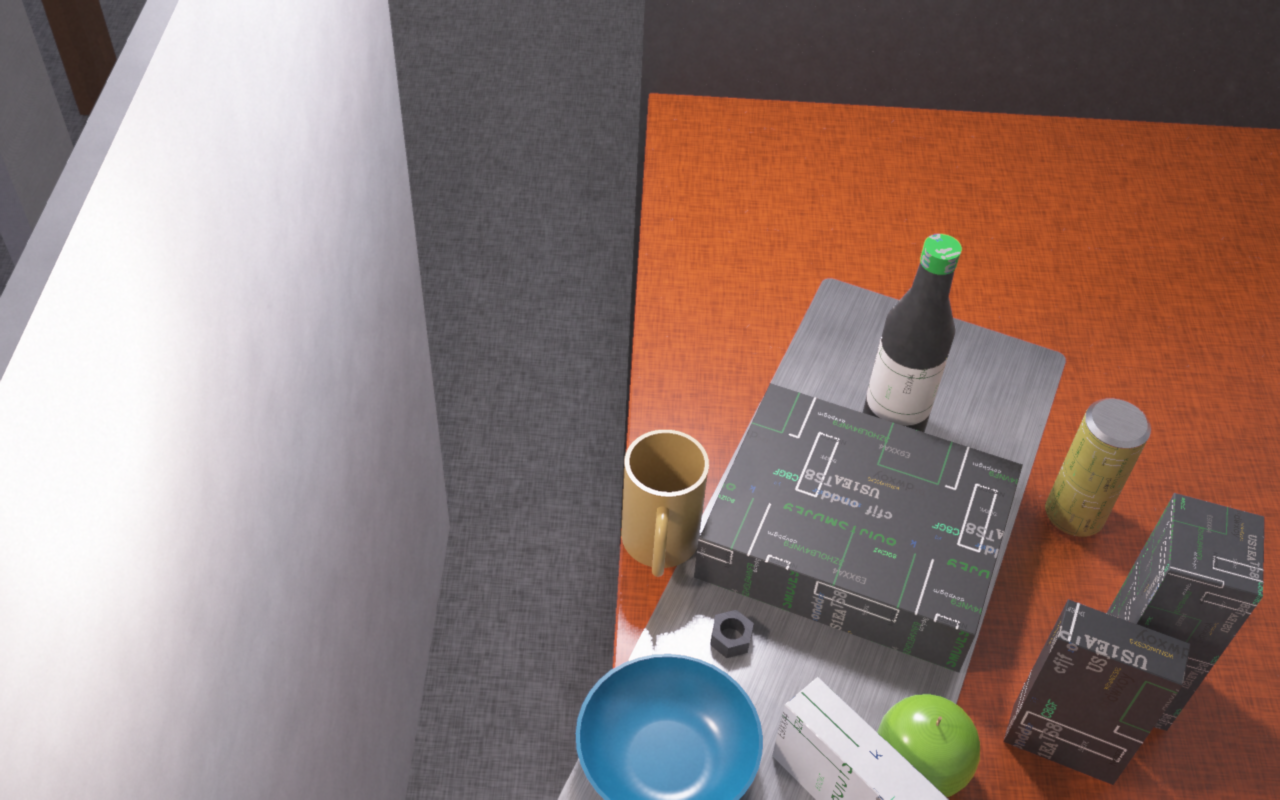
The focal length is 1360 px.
<question>Quick one: depth of the bowl at (669,732)?</question>
<answer>105.7 cm</answer>
<question>Guess how far the can at (1097,466) is from the lens.</question>
<answer>112.4 cm</answer>
<question>Estimate how far the can at (1097,466) lies from the spot at pixel (623,187) in the physical scene.</question>
<answer>190.3 cm</answer>
<question>From where this photo was taken, how far away is the nut at (731,623)?</question>
<answer>111.9 cm</answer>
<question>Depth of the spot at pixel (623,187) from the viewer?</question>
<answer>290.9 cm</answer>
<question>I need to know if the spot at pixel (1205,640) is closer than 40 cm to the camera. True or false?</question>
<answer>False</answer>
<question>Which is nearer in depth, the box at (860,525) or the spot at pixel (57,261)?</question>
<answer>The spot at pixel (57,261)</answer>
